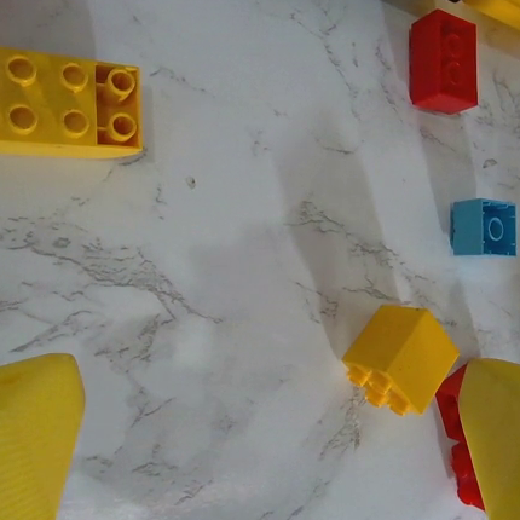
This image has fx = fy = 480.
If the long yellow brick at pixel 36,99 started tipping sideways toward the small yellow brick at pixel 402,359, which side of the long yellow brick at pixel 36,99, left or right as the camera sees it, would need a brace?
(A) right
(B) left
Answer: A
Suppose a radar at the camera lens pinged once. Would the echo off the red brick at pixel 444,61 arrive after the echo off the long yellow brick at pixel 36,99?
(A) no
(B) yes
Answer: B
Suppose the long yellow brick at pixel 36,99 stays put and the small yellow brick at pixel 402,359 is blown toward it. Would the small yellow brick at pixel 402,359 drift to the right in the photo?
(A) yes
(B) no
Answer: B
